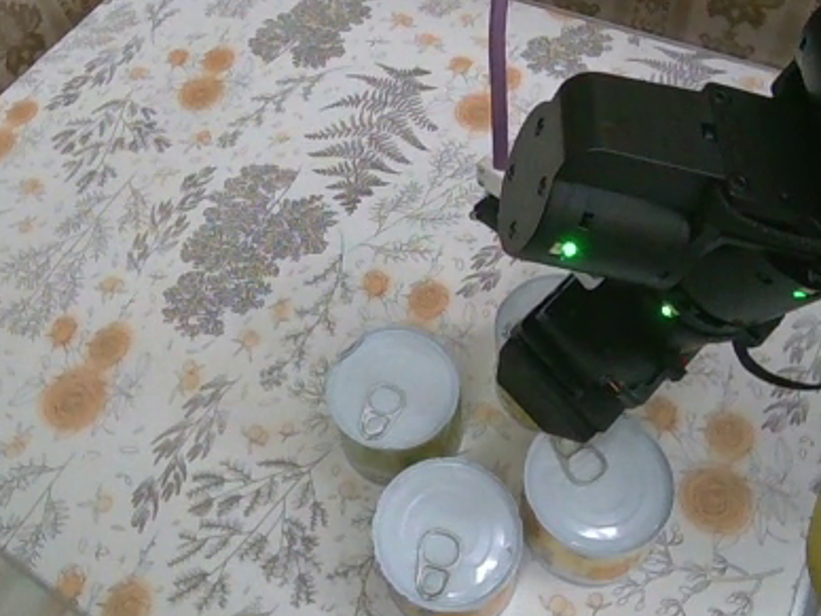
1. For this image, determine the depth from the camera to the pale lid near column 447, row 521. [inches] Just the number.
16.2
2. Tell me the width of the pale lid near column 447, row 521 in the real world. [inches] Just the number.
2.9
